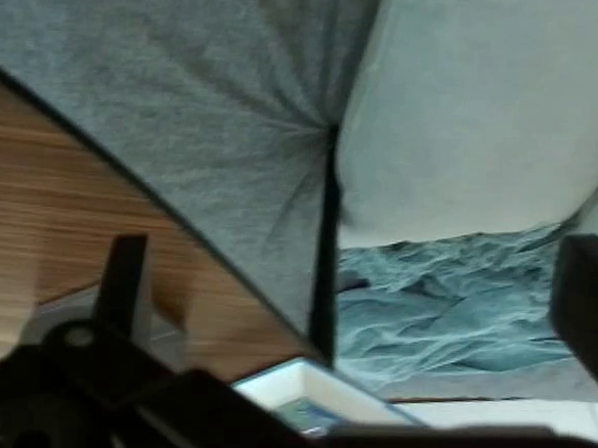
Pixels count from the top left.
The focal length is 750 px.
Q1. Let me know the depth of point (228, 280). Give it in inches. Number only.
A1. 17.0

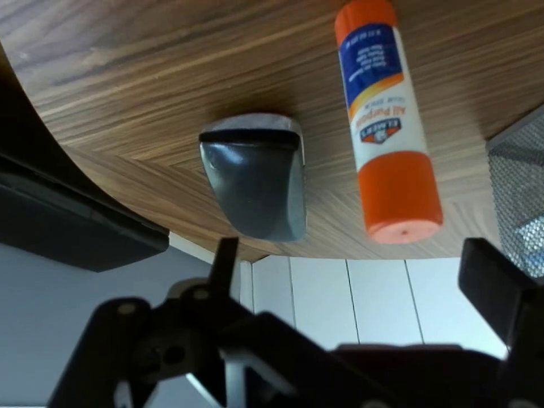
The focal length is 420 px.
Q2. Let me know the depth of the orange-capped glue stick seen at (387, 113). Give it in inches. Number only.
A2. 6.4

